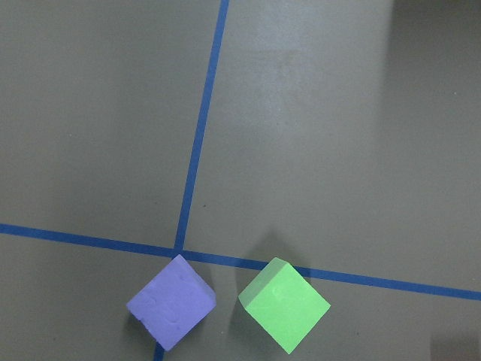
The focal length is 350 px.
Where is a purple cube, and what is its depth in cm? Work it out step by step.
Location: (176, 300)
Endpoints: (152, 280), (195, 325)
Size in pixels = √((195 − 152)² + (325 − 280)²) = 62 px
Actual size ≈ 5.8 cm
Distance from the camera = focal length × actual size / size in pixels = 350 × 5.8 / 62 = 32.7 cm
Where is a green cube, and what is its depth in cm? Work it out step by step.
Location: (279, 298)
Endpoints: (256, 276), (310, 330)
Size in pixels = √((310 − 256)² + (330 − 276)²) = 76 px
Actual size ≈ 7.6 cm
Distance from the camera = focal length × actual size / size in pixels = 350 × 7.6 / 76 = 35.0 cm
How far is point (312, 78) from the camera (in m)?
0.428
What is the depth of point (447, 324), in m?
0.402
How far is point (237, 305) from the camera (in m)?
0.384
